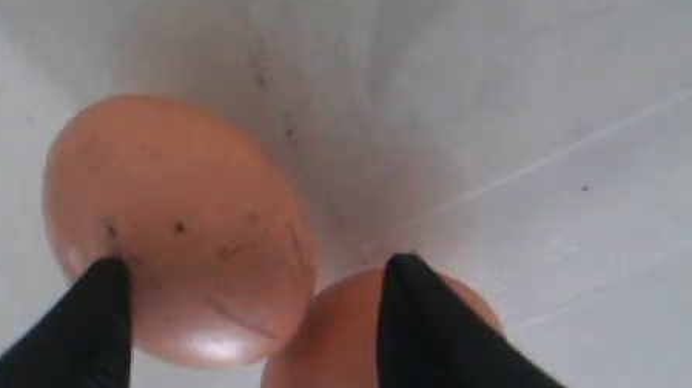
finger alignment to the brown eggs at x=176, y=227 (millimetres; positive means right and up): (-12, 14)
sensor-to-brown eggs at x=176, y=227 distance (millimetres): 117
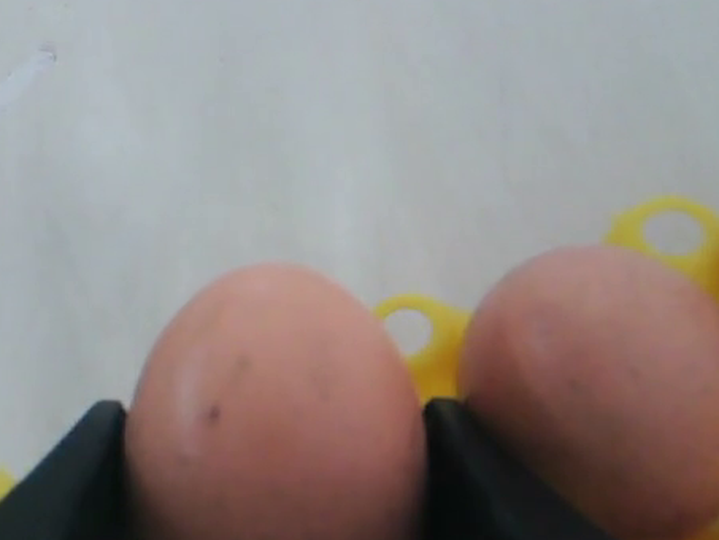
finger alignment to the seated egg at x=613, y=394 (millimetres; count right and up as positive): (46, 16)
sensor-to-seated egg at x=613, y=394 distance (millimetres): 107
